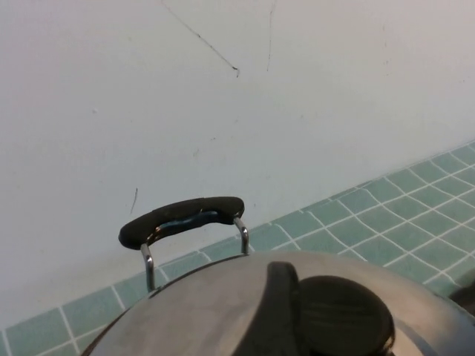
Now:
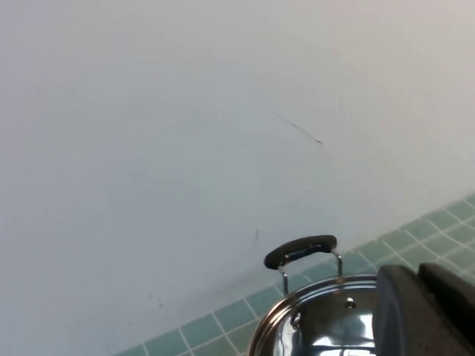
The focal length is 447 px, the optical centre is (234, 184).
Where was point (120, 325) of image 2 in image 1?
out of view
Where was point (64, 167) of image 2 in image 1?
out of view
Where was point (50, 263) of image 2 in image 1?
out of view
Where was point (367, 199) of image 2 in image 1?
[294, 156]
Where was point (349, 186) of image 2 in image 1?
[272, 136]
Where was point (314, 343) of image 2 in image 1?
out of view
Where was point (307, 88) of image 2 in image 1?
out of view
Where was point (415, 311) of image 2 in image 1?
on the gripper
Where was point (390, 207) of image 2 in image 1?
[322, 169]
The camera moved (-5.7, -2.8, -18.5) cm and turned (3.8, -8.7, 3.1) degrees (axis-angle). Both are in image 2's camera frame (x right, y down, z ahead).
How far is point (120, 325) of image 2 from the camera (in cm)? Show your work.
Match in image 1: out of view, so can't triangulate
Depth by eye: about 55.1 cm
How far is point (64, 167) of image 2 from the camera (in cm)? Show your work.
Match in image 1: out of view, so can't triangulate
Depth by eye: about 44.9 cm
